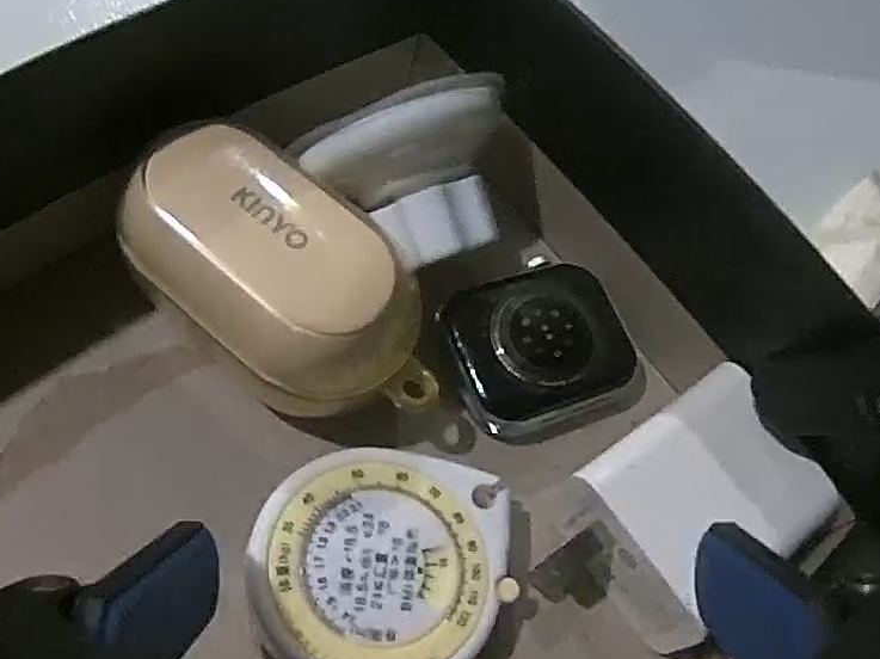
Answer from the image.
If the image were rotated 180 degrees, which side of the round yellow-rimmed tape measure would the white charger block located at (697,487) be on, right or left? left
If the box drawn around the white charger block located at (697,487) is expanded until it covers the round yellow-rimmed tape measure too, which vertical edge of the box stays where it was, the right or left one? right
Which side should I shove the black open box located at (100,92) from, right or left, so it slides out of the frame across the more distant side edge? left
